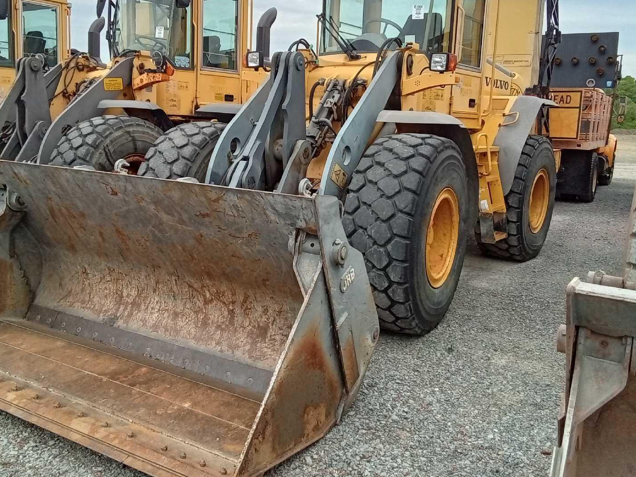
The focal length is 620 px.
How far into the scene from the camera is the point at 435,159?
3794 mm

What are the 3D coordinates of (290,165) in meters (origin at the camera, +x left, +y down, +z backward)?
(0.17, -0.45, -3.78)

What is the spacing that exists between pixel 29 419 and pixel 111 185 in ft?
3.99

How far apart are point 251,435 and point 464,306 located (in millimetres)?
2734

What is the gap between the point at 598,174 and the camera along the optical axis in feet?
39.3

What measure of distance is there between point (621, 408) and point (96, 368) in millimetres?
2384

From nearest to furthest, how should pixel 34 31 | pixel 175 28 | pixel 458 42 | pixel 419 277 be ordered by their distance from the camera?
pixel 419 277 < pixel 458 42 < pixel 175 28 < pixel 34 31

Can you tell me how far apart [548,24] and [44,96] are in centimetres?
771

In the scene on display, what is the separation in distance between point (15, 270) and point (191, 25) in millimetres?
4599

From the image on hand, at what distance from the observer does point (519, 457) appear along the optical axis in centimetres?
274

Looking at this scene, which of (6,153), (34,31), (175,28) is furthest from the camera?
(34,31)

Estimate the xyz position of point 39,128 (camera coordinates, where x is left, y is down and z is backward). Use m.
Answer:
(2.65, -1.05, -5.81)

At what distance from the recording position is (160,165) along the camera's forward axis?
4.30m

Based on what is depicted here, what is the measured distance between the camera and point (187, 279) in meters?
3.44

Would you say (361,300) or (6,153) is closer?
(361,300)

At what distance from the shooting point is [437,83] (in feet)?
14.9

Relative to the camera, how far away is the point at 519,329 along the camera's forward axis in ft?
13.9

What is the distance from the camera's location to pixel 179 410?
2.78 m

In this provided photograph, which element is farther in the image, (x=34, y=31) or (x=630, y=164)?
(x=630, y=164)

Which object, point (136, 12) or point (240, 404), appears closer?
point (240, 404)

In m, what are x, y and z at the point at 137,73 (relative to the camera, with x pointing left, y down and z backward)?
(2.09, -1.91, -7.06)

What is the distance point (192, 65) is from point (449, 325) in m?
4.97

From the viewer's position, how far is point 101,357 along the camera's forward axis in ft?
10.8
